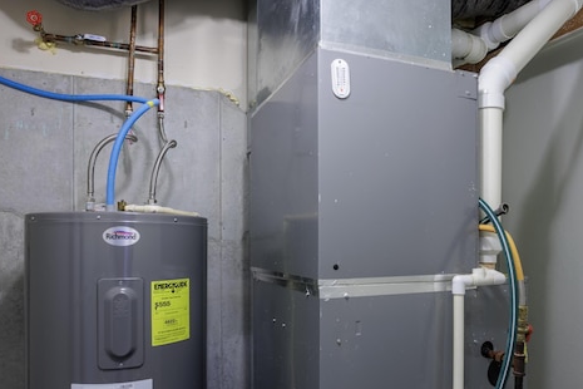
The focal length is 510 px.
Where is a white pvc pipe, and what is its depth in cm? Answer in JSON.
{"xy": [509, 70], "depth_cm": 158.3}
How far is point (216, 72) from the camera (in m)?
1.965
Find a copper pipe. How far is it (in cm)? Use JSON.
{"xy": [95, 43], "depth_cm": 177.4}
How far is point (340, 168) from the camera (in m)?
1.317
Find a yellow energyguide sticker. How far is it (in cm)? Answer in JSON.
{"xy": [169, 311], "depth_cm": 142.0}
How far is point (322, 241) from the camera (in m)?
1.296
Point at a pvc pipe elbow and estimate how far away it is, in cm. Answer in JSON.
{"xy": [495, 82], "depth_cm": 155.4}
